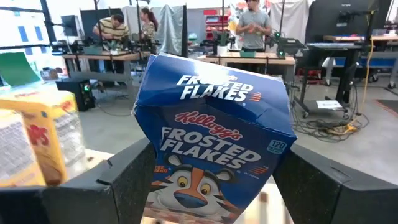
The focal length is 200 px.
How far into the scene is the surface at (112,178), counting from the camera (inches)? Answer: 2.4 inches
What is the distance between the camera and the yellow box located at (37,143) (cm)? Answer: 24.3 centimetres
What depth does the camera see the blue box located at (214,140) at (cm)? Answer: 8.7 centimetres
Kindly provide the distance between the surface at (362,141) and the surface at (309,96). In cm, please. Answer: 125.3 centimetres
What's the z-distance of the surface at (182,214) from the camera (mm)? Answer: 119 millimetres
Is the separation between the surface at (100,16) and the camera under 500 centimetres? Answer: yes
